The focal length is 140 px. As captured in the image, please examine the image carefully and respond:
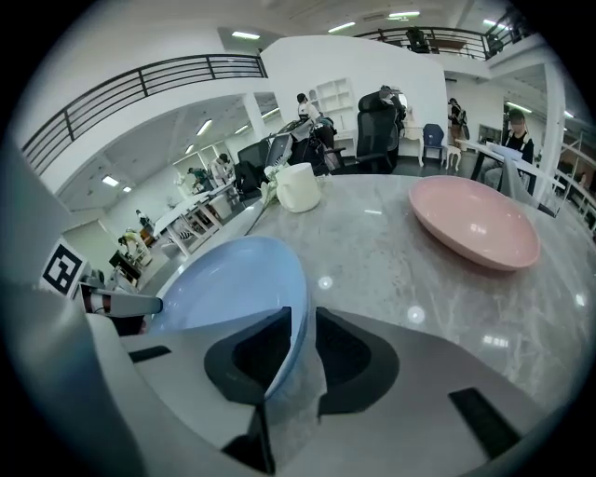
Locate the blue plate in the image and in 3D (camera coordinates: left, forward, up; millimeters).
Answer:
[224, 284], at (103, 172, -60)

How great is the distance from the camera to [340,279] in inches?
6.74

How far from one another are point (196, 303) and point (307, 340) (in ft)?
0.510

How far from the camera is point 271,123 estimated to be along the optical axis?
13.194ft

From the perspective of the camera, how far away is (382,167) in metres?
1.033

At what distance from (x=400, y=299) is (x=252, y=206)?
0.461 m

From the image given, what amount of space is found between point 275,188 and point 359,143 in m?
1.396

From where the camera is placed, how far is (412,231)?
0.188 meters

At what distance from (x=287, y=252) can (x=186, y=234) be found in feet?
11.077

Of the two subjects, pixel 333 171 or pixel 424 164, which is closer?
pixel 333 171

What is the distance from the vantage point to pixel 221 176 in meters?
2.679

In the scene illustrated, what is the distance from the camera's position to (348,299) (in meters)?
0.149

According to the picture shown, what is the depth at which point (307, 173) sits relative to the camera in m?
0.273

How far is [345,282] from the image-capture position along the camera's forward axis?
16.5 cm

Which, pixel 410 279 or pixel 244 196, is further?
pixel 244 196

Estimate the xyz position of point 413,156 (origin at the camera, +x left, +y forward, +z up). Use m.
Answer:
(-2.429, 2.290, 1.802)

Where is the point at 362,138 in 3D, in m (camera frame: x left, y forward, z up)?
(-0.622, 1.179, 1.036)

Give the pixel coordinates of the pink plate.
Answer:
[475,223]

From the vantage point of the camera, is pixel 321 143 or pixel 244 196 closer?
pixel 321 143
